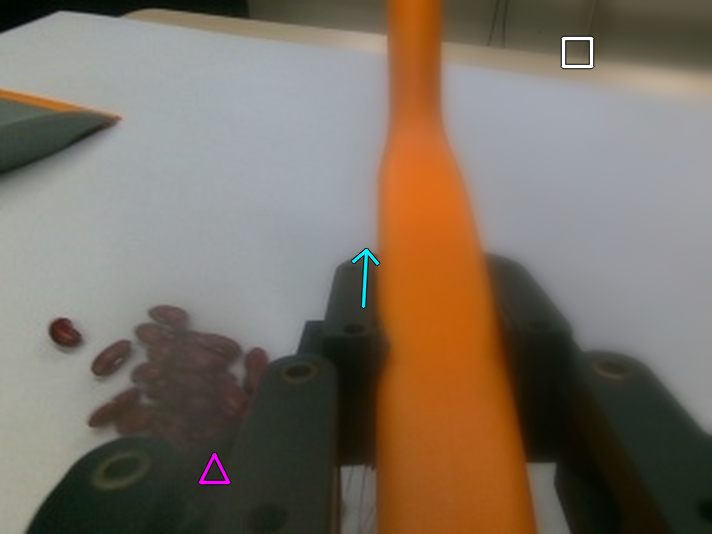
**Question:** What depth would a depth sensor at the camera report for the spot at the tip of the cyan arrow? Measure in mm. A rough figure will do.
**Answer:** 207

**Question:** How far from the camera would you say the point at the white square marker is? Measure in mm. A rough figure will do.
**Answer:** 1254

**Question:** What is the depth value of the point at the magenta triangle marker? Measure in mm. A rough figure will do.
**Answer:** 65

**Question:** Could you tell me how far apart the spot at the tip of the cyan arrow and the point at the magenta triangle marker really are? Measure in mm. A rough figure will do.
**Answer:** 147

